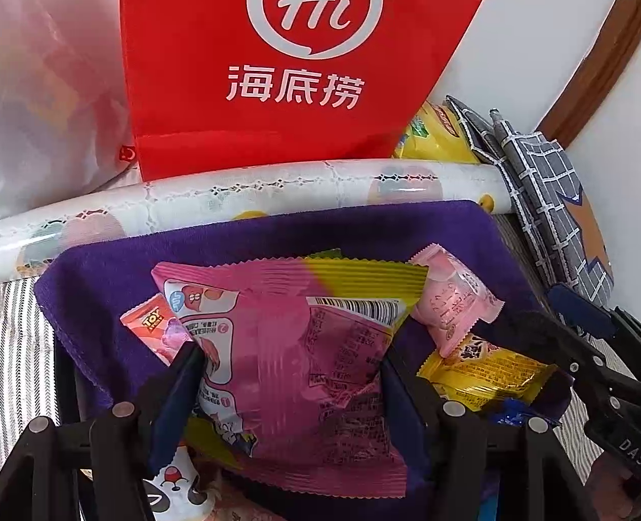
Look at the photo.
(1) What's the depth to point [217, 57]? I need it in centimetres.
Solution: Around 15.1 cm
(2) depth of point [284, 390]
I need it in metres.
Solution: Around 0.084 m
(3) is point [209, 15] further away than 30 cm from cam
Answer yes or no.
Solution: No
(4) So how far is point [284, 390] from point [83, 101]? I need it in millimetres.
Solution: Around 228 mm
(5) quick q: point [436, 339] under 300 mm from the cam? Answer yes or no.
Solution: Yes
